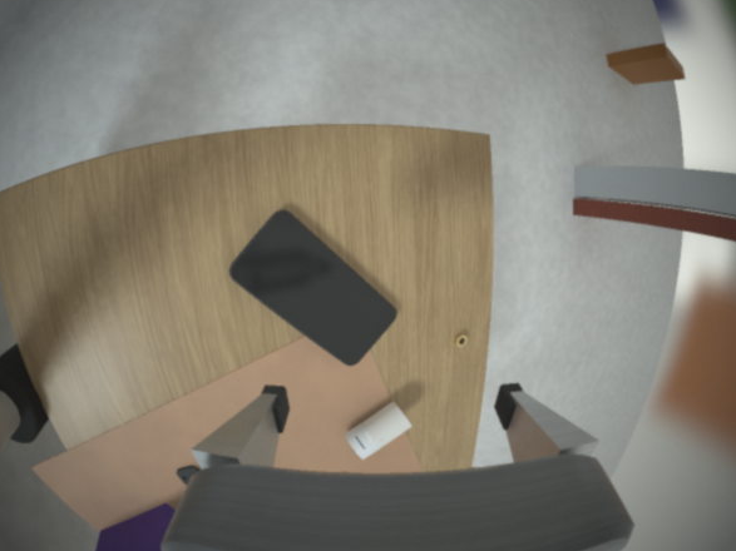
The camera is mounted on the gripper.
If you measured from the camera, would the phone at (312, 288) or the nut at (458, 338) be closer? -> The phone, by the look of it.
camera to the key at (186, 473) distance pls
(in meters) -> 0.249 m.
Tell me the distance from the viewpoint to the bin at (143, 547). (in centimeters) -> Around 18.9 cm.
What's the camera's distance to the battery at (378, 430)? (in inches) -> That's 11.3 in.
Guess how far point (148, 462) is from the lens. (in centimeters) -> Somewhere near 23.5 cm.
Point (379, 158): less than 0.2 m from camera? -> nope
